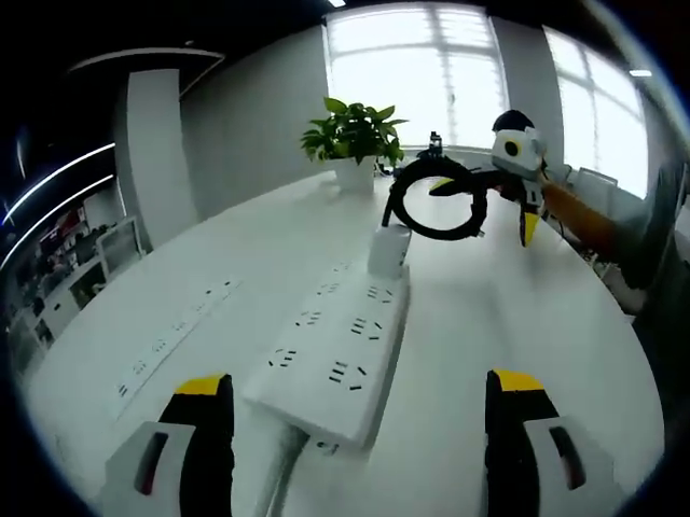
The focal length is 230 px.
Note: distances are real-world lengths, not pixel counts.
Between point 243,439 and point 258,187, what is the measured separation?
273.2 cm

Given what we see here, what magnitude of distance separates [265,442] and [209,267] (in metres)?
0.336

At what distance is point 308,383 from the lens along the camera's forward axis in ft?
0.432

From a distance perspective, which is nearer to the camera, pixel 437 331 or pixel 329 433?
pixel 329 433

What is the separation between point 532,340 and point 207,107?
3.499 m

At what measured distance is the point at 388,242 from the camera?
0.710ft

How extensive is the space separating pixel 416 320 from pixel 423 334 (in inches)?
0.76

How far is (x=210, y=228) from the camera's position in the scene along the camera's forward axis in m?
0.585

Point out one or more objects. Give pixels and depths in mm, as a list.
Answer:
- potted plant [352, 135]: 633 mm

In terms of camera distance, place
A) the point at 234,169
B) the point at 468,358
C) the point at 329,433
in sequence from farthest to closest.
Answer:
1. the point at 234,169
2. the point at 468,358
3. the point at 329,433

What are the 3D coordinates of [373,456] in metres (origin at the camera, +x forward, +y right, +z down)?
(0.108, 0.012, 0.116)

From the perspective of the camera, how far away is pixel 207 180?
95.65 inches

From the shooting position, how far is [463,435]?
0.359 ft

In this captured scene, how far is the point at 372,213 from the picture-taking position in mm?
515

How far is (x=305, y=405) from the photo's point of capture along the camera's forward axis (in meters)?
0.119

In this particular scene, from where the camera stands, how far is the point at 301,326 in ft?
0.587

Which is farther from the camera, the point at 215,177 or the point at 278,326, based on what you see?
the point at 215,177

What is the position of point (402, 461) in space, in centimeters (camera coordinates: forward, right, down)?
(10.2, 3.0, 11.8)
